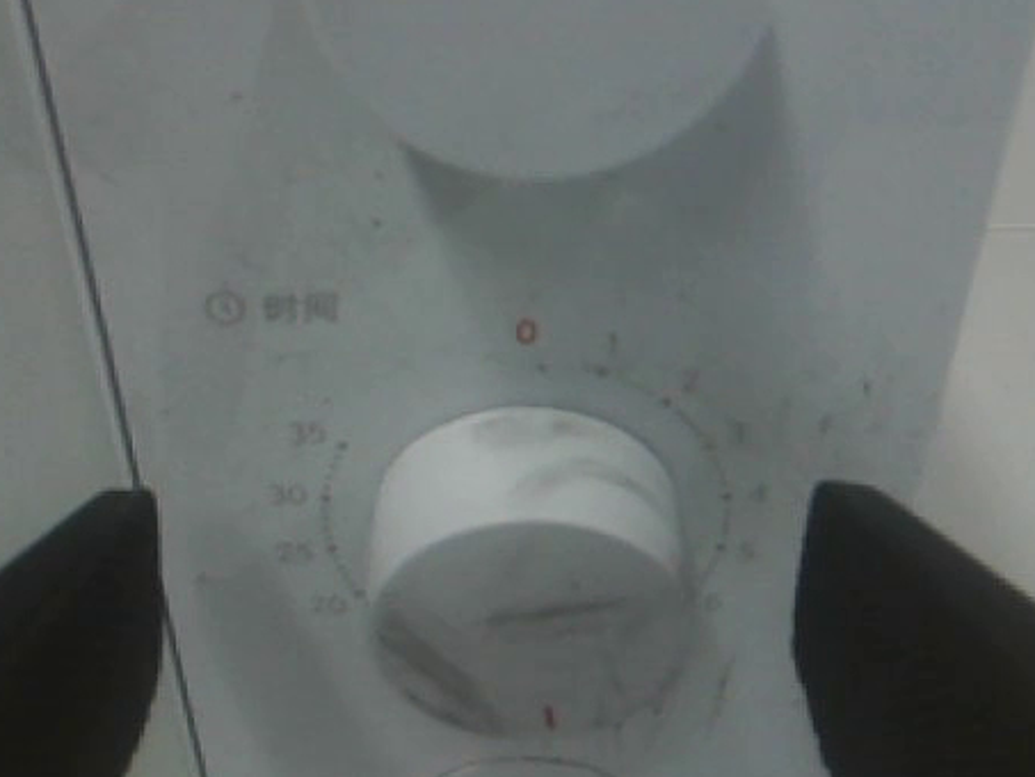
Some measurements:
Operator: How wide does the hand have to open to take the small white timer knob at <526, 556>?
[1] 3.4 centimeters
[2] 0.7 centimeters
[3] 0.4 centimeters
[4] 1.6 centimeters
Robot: 1
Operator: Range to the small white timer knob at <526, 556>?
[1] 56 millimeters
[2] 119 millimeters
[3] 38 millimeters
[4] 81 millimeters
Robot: 2
